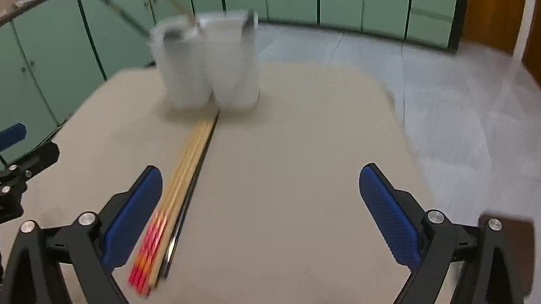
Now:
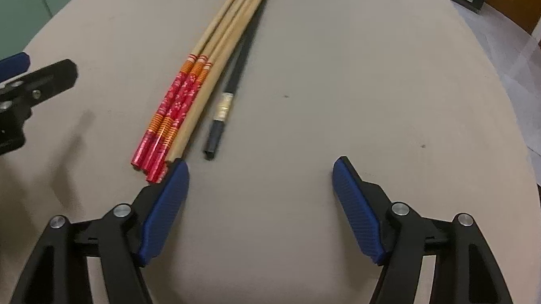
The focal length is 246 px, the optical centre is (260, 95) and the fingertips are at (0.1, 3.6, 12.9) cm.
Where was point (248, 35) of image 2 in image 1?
[189, 193]
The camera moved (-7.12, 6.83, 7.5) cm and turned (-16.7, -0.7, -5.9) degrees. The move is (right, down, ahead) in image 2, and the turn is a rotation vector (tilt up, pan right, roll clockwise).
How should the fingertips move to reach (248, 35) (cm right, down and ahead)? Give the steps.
Match in image 1: (189, 193)
Lens distortion: too large to triangulate
Depth ≈ 18.9 cm
Right of the camera = (x - centre x) * depth / focal length = (248 - 260) * 18.9 / 246 = -0.9 cm
Down from the camera = (y - centre y) * depth / focal length = (35 - 95) * 18.9 / 246 = -4.6 cm
From the fingertips = (right, down, depth) - fingertips = (-0.9, -4.6, 18.9) - (0.1, 3.6, 12.9) = (-1.0, -8.2, 6.0) cm
If I closed now, would that point be between the fingertips? no
